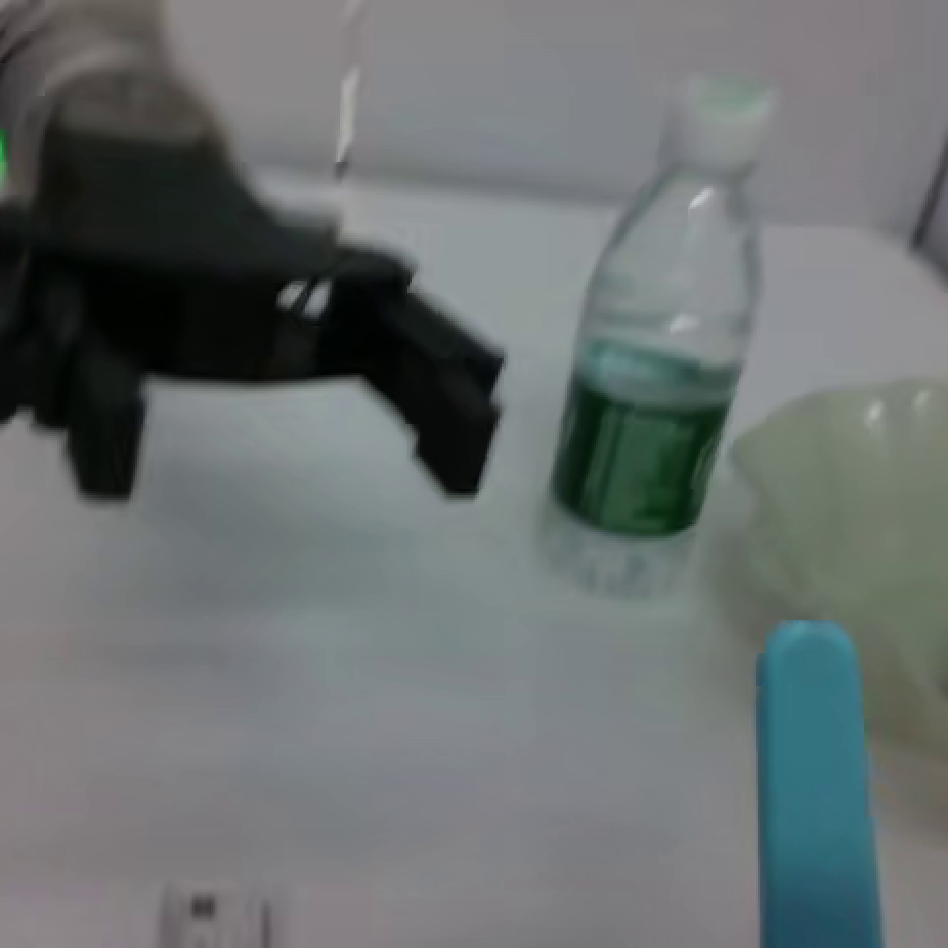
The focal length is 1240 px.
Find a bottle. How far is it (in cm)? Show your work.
Pixel: (674, 287)
Edge pixels: (607, 593), (720, 81)
Span in the image = √((720 − 607)² + (593 − 81)²) = 524 px
Real span ≈ 18.4 cm
Depth = focal length × real span ÷ span in the image = 1240 × 18.4 ÷ 524 = 43.5 cm
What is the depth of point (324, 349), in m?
0.332
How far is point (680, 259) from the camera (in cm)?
40.4
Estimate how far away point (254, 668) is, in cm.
40.0
